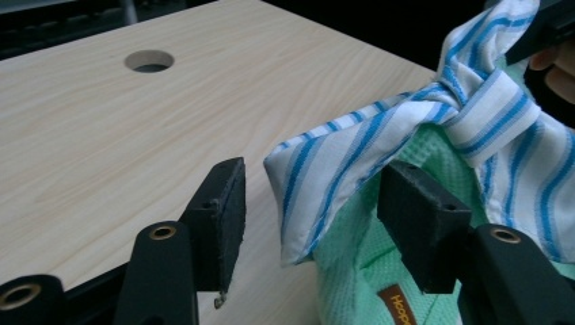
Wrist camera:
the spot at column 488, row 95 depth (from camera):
0.109 metres
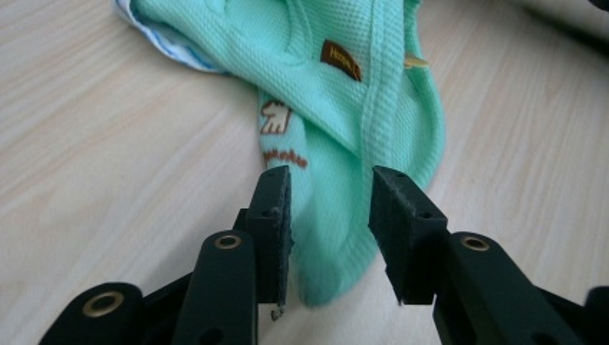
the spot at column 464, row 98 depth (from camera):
0.200 metres
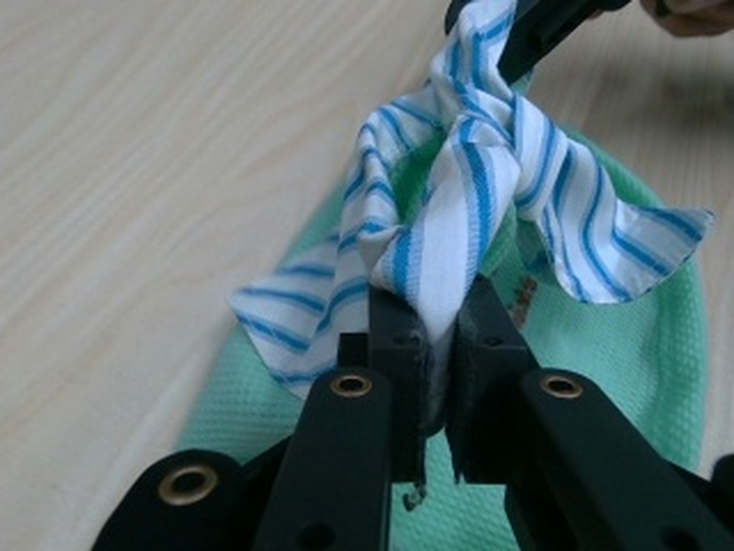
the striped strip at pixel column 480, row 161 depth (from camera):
0.091 metres
